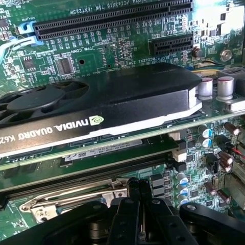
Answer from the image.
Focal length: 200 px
From the viewpoint, the spot at (183, 136) is farther than the black NVIDIA graphics card seen at (93, 102) by approximately 8.5 centimetres.
The distance from the camera to the spot at (29, 134) is 6.7 centimetres.
Of the two, the spot at (68, 78) and the spot at (101, 216), the farther is the spot at (68, 78).
